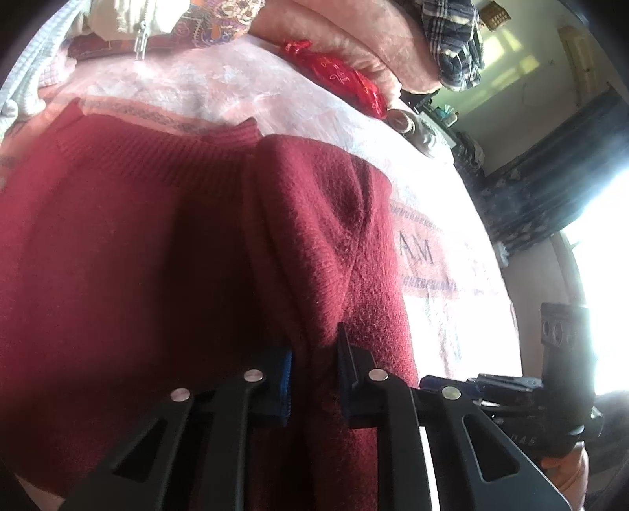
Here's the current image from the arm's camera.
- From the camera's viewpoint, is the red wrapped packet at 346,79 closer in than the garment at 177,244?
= no
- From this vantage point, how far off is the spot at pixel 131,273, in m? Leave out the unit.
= 0.108
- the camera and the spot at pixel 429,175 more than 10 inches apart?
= yes
